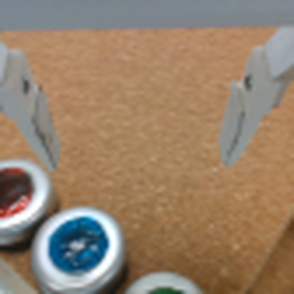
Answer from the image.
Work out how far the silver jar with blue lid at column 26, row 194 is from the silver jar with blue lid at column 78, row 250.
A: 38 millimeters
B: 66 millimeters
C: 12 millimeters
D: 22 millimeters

B

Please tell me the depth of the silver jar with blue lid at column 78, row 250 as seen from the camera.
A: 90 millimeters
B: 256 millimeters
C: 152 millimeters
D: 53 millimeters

B

